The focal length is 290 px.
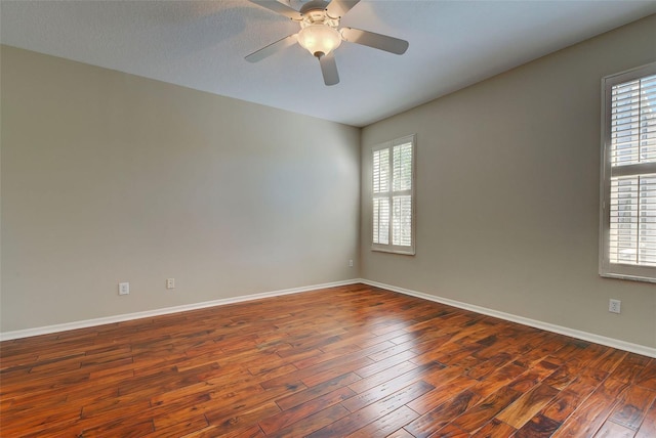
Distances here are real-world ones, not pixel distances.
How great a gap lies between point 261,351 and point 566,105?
3534 mm

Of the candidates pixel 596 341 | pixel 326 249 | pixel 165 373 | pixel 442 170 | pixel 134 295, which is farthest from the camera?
pixel 326 249

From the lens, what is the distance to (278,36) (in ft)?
8.36

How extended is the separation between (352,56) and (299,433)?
9.88ft

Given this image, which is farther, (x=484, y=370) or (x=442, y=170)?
(x=442, y=170)

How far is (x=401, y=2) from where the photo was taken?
2125 mm

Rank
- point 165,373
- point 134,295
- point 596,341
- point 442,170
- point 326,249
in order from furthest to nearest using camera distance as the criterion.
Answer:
point 326,249, point 442,170, point 134,295, point 596,341, point 165,373

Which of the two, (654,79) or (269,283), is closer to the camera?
(654,79)

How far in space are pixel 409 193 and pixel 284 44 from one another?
9.04ft

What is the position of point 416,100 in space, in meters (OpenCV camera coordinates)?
(1.20, -1.60, 3.95)

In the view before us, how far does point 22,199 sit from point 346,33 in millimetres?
3239

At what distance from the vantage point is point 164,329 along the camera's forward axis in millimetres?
2930

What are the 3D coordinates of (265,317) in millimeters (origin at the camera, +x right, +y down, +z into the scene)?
(-691, 1102, 3258)

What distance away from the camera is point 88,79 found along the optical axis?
9.80 ft

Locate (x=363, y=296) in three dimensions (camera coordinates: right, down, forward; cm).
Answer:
(50, 110, 416)

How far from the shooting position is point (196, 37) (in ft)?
8.32

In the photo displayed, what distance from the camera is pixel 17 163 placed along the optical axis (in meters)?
2.69

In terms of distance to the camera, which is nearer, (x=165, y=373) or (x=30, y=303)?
(x=165, y=373)

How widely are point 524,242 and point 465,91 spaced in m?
1.90

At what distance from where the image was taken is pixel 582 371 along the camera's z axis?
2.09m

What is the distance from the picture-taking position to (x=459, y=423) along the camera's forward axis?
157 centimetres

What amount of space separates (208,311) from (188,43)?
2.82 m

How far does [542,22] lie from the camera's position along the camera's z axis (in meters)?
2.35
